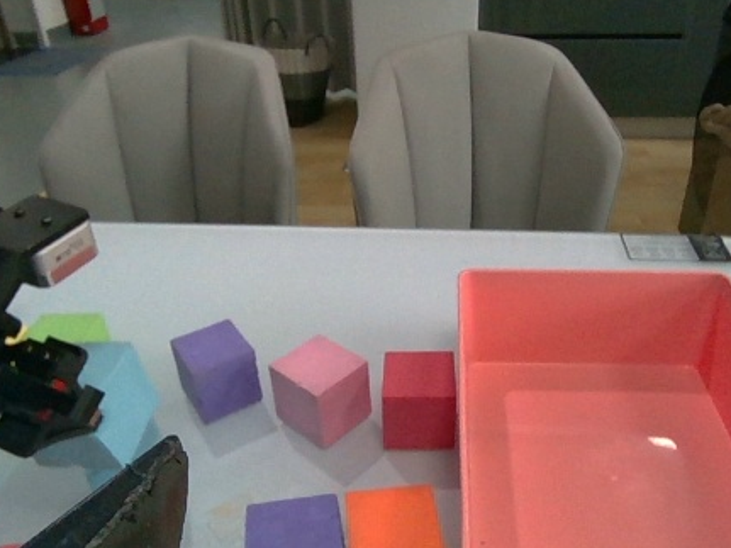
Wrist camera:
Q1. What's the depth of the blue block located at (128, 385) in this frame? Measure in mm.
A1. Approx. 492 mm.

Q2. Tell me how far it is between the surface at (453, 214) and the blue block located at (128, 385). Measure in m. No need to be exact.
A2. Approx. 0.87 m.

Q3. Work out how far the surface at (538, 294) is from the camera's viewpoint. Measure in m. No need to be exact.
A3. Approx. 0.62 m.

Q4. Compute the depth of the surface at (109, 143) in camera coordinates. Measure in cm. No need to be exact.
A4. Approx. 127 cm.

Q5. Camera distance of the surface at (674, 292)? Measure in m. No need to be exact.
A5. Approx. 0.60 m.

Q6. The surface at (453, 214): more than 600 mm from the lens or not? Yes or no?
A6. Yes.

